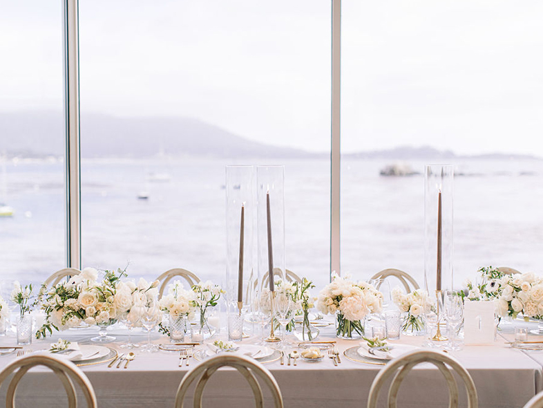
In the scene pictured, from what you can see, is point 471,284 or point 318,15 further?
point 318,15

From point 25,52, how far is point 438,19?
886cm

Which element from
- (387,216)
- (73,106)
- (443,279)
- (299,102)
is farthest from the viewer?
(387,216)

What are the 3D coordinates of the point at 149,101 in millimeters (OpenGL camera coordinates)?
(-2778, 2338, -12554)

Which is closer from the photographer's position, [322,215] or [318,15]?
[318,15]

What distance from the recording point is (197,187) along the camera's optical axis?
14.8 m

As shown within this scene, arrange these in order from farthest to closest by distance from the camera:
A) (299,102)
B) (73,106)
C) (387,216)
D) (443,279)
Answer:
(387,216)
(299,102)
(73,106)
(443,279)

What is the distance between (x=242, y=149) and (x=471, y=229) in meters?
5.97

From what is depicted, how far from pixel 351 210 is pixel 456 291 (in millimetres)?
12084

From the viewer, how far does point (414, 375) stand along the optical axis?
1.88 meters

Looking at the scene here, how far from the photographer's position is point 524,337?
7.25 feet

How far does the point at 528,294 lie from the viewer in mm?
2259

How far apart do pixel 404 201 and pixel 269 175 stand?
1258cm

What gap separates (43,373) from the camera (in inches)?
73.8

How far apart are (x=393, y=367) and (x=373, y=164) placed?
12.5 metres

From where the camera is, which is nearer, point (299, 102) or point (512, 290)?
point (512, 290)

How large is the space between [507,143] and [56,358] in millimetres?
11458

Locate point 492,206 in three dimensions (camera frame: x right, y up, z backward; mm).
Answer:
(5394, -59, -13429)

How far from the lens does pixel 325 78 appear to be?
12247 mm

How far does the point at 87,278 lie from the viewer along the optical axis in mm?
2235

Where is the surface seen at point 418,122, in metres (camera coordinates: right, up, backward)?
(3.12, 1.72, -11.70)

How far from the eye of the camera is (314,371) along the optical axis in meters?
1.88

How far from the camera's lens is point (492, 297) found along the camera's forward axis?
236cm
